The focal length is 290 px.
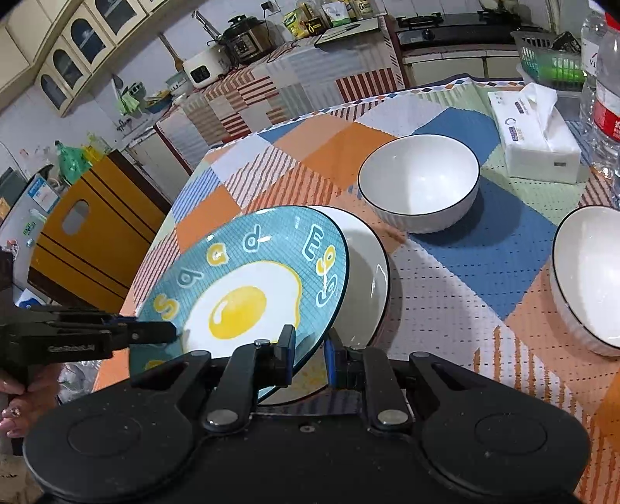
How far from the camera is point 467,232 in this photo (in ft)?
0.811

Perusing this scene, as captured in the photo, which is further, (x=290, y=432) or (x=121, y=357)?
(x=121, y=357)

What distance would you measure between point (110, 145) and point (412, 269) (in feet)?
8.655

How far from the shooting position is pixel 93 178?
55.8cm

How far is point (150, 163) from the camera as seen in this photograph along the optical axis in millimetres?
1656

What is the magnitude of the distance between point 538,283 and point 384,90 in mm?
1168

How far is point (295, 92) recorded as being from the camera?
113.0cm

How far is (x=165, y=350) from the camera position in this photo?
219mm

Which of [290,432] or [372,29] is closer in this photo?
[290,432]

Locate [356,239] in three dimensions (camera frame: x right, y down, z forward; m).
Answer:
(0.044, -0.026, 0.246)

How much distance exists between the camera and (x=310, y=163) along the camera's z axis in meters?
0.422

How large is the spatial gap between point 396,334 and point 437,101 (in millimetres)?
394

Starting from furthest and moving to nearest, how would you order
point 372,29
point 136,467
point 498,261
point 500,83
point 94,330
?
point 372,29
point 500,83
point 498,261
point 94,330
point 136,467

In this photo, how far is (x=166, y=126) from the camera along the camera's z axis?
1.379 m

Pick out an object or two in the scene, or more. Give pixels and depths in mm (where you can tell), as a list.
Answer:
- white ribbed bowl (421, 182): 284 mm
- tissue pack (537, 132)
- white plate (366, 279): 223 mm

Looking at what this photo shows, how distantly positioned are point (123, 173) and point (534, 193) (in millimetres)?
830

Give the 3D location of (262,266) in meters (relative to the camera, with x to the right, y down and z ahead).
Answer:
(-0.034, -0.002, 0.230)

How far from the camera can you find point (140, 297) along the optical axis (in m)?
0.437
